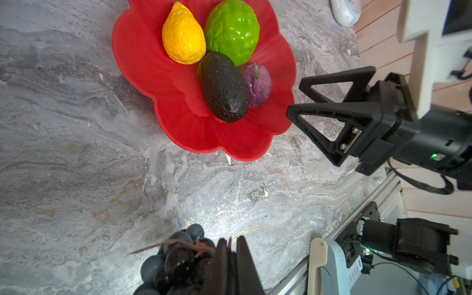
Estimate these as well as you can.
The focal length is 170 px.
Estimate where the dark avocado is relative to the camera in 3D, returning x, y, z in mm with axes x right, y up, z backward.
(-12, 84, -208)
